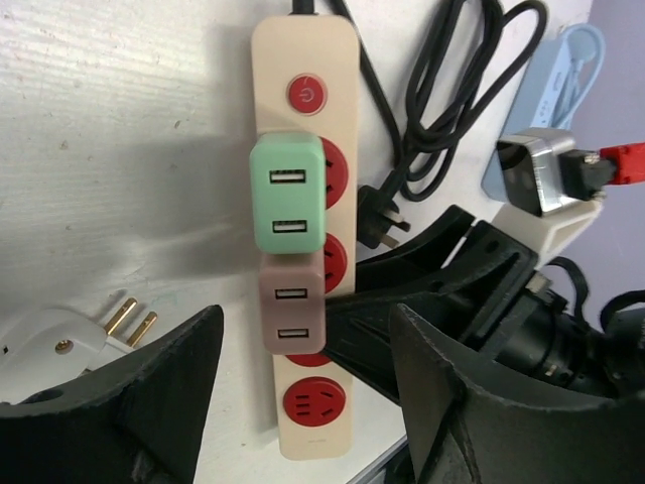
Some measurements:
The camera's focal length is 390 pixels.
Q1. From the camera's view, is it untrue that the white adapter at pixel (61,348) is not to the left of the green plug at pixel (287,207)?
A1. yes

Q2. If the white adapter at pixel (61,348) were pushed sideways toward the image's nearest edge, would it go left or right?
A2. left

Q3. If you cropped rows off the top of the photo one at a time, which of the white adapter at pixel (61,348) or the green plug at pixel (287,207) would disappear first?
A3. the green plug

